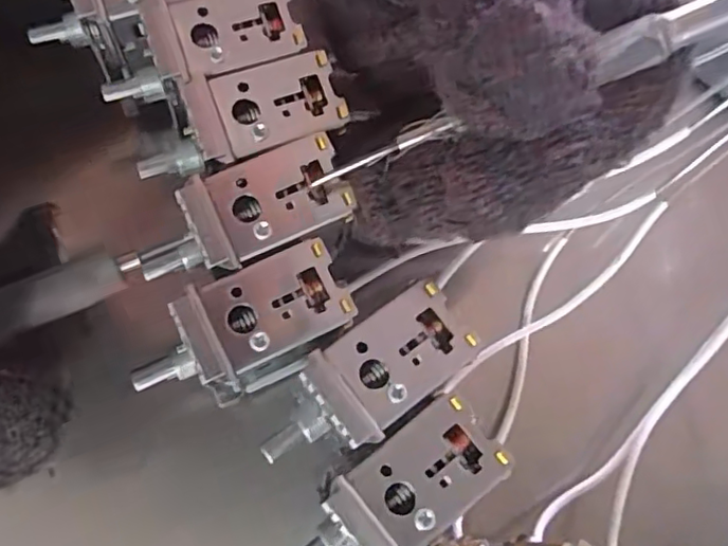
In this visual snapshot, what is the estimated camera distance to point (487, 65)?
0.12 m

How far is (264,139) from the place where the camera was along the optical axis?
0.15m

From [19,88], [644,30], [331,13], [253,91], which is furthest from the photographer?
[19,88]

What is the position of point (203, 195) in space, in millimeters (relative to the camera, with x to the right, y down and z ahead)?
(-38, -18, 147)

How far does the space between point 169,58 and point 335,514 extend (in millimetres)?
115

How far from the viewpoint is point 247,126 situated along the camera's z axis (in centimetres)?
15.6

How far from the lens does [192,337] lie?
0.458 feet

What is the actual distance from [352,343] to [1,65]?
0.635ft

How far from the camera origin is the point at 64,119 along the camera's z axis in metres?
0.25

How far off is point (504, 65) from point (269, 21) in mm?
74

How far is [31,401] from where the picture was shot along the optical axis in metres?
0.12

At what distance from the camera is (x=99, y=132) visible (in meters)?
0.26

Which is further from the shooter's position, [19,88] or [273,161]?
[19,88]

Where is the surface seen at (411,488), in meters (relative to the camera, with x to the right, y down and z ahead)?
(0.010, 0.046, 0.139)

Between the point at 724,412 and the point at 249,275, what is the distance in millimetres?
184

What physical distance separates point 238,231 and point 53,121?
0.489 feet

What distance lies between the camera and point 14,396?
0.12m

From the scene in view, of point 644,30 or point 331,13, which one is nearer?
point 644,30

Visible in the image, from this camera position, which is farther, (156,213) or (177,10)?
(156,213)

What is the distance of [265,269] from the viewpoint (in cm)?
14.7

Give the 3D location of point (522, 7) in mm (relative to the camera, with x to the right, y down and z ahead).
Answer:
(27, -46, 116)

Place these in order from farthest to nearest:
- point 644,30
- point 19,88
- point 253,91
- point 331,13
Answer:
point 19,88, point 331,13, point 253,91, point 644,30

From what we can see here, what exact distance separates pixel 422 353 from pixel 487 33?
2.67 inches
